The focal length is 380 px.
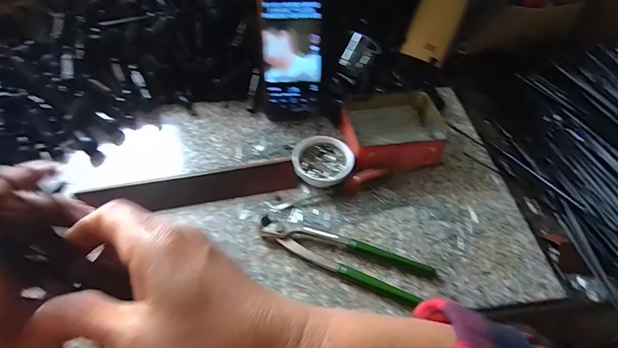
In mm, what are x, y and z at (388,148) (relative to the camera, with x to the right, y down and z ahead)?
(102, -32, 489)

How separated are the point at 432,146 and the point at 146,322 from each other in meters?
0.413

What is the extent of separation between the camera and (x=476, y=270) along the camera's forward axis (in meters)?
0.422

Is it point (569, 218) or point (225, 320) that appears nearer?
point (225, 320)

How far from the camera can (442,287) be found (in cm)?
40.9

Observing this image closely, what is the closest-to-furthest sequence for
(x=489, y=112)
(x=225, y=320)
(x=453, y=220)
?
(x=225, y=320)
(x=453, y=220)
(x=489, y=112)

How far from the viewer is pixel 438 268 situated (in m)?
0.423

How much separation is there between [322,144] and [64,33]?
0.429 meters

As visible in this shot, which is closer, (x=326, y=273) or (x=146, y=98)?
(x=326, y=273)

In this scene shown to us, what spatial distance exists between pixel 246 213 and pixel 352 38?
299 mm

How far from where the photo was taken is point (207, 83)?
56.9 cm

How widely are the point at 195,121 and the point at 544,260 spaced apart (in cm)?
48.5

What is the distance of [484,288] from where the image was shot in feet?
1.340

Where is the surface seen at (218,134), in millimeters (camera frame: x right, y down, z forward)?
(-131, -57, 549)

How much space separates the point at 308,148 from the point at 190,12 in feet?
0.899

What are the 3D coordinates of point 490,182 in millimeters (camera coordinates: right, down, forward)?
(239, 12, 503)

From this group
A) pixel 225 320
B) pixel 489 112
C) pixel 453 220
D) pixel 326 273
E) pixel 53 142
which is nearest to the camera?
pixel 225 320

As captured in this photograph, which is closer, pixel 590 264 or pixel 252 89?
pixel 590 264

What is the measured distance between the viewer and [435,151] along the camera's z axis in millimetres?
494

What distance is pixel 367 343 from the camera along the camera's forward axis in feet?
0.566

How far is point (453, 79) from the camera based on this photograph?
2.116ft

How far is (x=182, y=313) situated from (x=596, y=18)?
803mm

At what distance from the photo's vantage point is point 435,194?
0.489m
